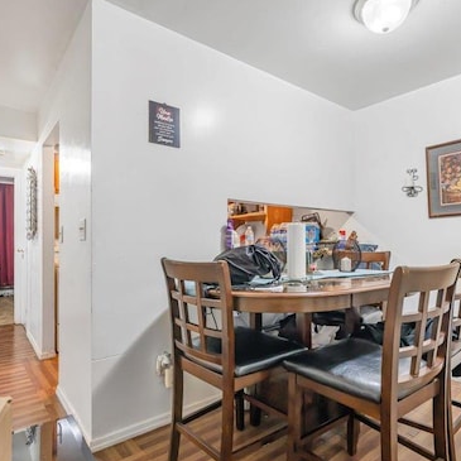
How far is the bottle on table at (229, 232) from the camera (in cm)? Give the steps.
Endpoints: (230, 218), (227, 250)
True size ≈ 21.1 cm
Apparent size = sqrt((230 - 227)^2 + (250 - 218)^2) = 32 px
Focal length ≈ 340 px
Depth = focal length * true size / apparent size = 340 * 21.1 / 32 = 224.2 cm
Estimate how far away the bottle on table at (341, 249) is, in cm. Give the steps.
Endpoints: (342, 228), (342, 271)
True size ≈ 31.1 cm
Apparent size = 271 - 228 = 43 px
Depth = focal length * true size / apparent size = 340 * 31.1 / 43 = 245.9 cm
